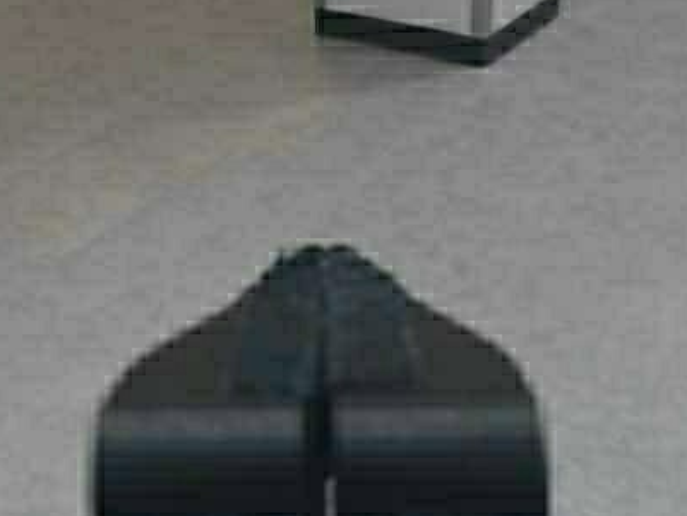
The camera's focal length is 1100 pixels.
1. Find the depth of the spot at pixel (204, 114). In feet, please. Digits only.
9.6
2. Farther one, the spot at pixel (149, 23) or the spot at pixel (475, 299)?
spot at pixel (149, 23)
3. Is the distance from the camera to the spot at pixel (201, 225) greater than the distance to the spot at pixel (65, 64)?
No
